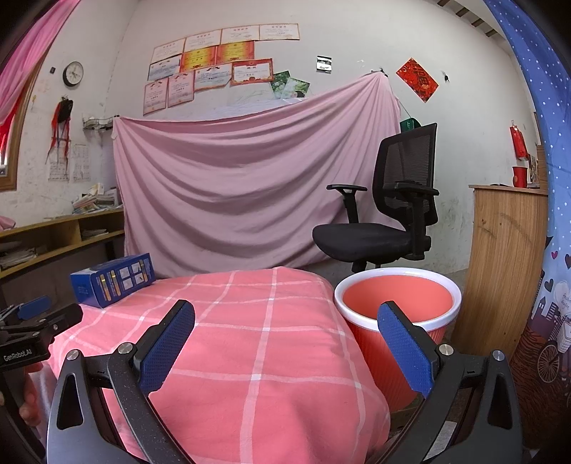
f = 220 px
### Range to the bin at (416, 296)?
around 46.2 centimetres

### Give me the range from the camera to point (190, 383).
around 16.7 centimetres

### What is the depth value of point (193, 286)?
around 47.1 centimetres

